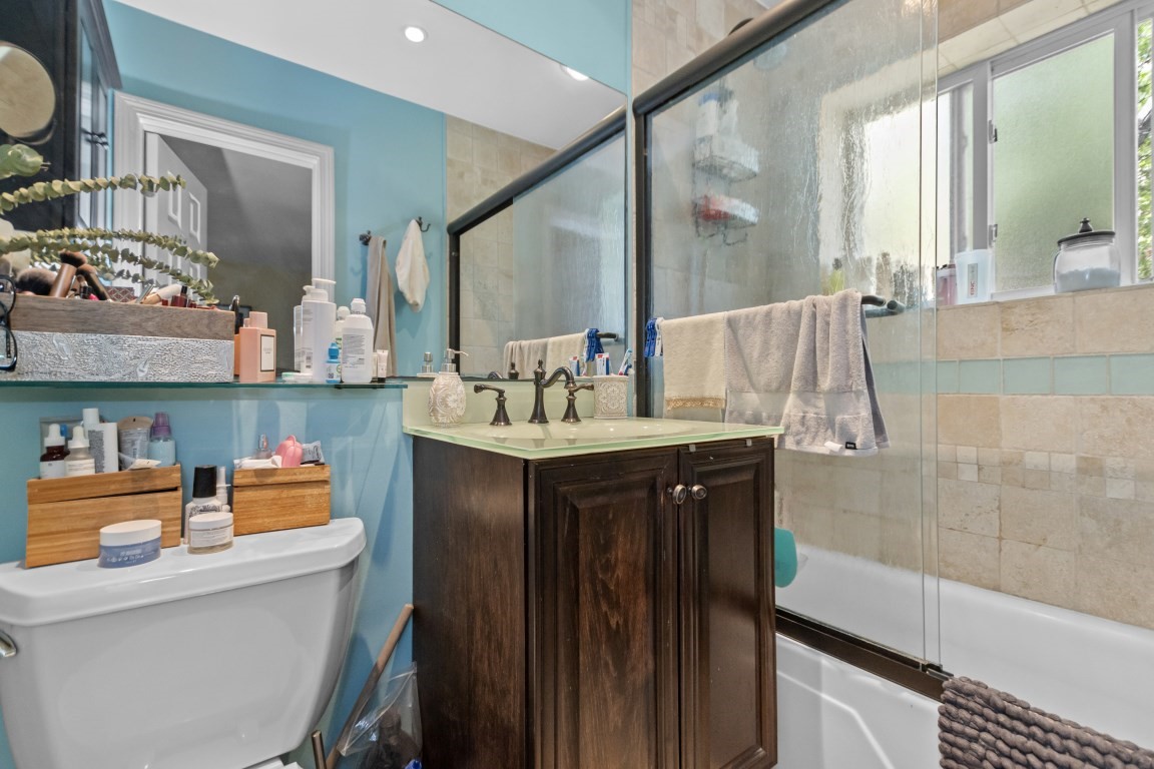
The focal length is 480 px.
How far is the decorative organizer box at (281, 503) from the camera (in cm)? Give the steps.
Endpoints: (230, 505), (331, 499)
Real span ≈ 17.9 cm
Span in pixels = sqrt((331 - 230)^2 + (505 - 499)^2) = 101 px
Depth = focal length * real span / span in pixels = 480 * 17.9 / 101 = 85.1 cm
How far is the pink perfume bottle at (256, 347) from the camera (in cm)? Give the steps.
Endpoints: (255, 311), (255, 382)
Real span ≈ 13.3 cm
Span in pixels = 382 - 311 = 71 px
Depth = focal length * real span / span in pixels = 480 * 13.3 / 71 = 89.9 cm
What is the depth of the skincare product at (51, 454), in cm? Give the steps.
Endpoints: (56, 423), (51, 478)
Real span ≈ 9.1 cm
Span in pixels = sqrt((56 - 51)^2 + (478 - 423)^2) = 55 px
Depth = focal length * real span / span in pixels = 480 * 9.1 / 55 = 79.4 cm
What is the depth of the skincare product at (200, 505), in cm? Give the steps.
Endpoints: (214, 465), (186, 540)
Real span ≈ 14.6 cm
Span in pixels = sqrt((214 - 186)^2 + (540 - 465)^2) = 80 px
Depth = focal length * real span / span in pixels = 480 * 14.6 / 80 = 87.6 cm
